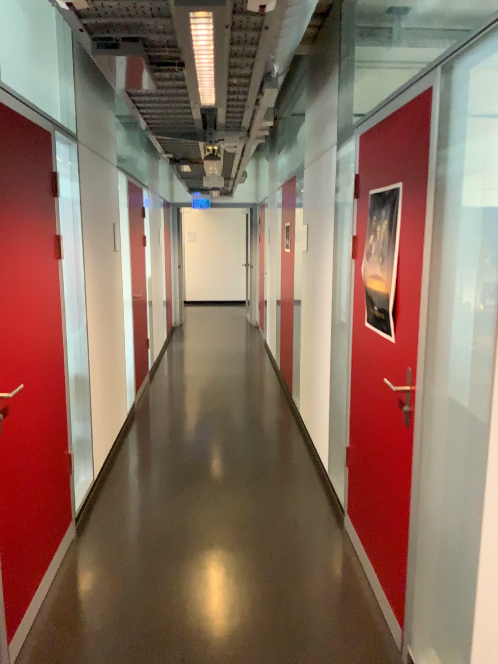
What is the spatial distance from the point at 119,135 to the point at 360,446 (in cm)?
299

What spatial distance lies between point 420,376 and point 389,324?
317 mm

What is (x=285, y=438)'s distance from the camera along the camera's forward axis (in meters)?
4.30

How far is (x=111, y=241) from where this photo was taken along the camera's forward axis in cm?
395

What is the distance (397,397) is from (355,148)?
1.59m

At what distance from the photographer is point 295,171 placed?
15.8 ft

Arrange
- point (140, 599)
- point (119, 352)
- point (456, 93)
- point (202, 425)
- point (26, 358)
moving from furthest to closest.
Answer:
point (202, 425), point (119, 352), point (140, 599), point (26, 358), point (456, 93)

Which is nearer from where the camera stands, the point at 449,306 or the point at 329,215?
the point at 449,306

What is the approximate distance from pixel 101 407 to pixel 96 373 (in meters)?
0.30

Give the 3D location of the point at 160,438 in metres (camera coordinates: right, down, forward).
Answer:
(-0.70, 0.91, 4.36)

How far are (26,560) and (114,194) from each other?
2654 mm

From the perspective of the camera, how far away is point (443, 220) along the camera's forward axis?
186cm

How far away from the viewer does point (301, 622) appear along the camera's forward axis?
7.58 feet

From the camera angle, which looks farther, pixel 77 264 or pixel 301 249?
pixel 301 249

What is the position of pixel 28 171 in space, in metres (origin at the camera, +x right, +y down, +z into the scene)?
(-0.90, -0.63, 2.25)

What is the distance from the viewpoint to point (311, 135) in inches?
154

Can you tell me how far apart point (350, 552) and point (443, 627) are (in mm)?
1021

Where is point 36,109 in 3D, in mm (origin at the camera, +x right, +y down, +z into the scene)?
(-915, -932, 2359)

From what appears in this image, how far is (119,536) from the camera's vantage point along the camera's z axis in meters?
2.94

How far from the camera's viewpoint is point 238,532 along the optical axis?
2996mm

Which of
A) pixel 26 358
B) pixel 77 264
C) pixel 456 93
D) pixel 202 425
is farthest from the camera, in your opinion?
pixel 202 425

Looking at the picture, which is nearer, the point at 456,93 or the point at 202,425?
the point at 456,93

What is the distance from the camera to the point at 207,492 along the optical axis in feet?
11.3
